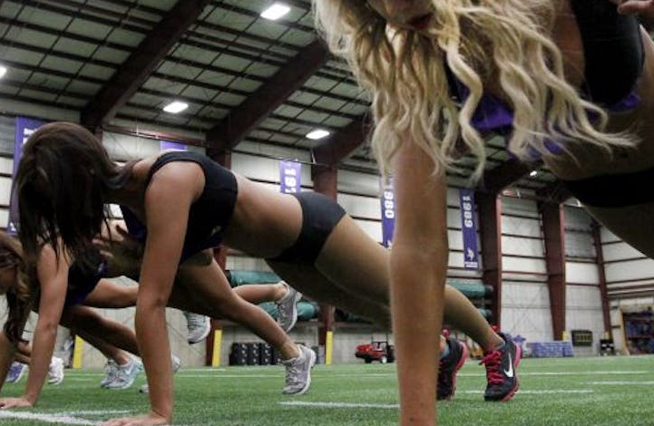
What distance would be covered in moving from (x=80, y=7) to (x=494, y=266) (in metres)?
16.2

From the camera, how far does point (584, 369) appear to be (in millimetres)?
8787

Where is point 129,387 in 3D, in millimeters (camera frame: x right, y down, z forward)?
(-1643, 1446, 6479)

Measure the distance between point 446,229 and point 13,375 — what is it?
25.7 ft

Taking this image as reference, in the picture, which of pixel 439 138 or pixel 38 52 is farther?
pixel 38 52

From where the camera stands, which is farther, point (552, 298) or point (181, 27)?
point (552, 298)

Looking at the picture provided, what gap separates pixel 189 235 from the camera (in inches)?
130

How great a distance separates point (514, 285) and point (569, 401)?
25.2m

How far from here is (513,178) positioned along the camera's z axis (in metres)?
25.2

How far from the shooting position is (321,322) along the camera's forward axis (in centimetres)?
2276

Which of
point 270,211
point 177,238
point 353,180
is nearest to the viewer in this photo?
point 177,238

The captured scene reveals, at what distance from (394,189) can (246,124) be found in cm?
1939

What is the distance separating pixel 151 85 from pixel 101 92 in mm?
1319

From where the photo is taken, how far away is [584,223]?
30864 millimetres

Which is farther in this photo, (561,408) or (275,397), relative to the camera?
(275,397)

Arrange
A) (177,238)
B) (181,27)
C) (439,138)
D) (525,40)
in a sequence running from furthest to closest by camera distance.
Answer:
(181,27) > (177,238) > (439,138) > (525,40)

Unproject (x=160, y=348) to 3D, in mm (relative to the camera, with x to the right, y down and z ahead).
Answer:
(-551, 446, 2559)

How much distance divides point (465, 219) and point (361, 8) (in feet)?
80.3

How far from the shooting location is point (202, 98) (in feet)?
67.8

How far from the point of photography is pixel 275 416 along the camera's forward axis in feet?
9.82

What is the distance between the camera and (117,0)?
54.0 feet

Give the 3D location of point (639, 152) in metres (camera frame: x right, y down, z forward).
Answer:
(0.70, -0.14, 1.60)

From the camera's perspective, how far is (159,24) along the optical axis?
56.6 ft
